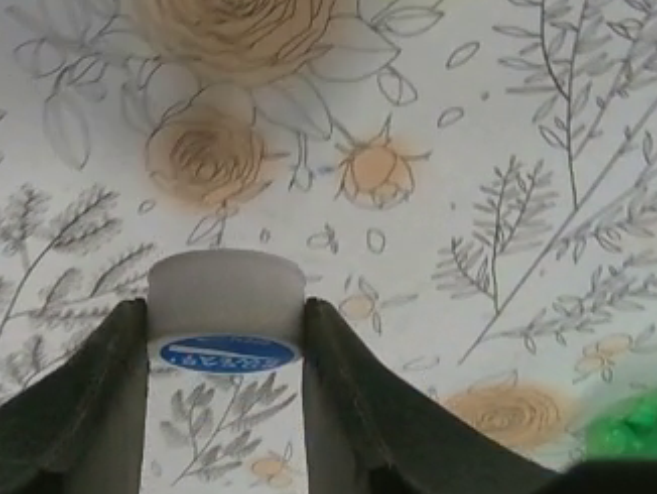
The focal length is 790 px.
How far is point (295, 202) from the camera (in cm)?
18.7
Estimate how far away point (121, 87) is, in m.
0.165
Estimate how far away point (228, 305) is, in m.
0.133
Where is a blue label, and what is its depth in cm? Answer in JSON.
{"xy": [204, 353], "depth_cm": 14.1}
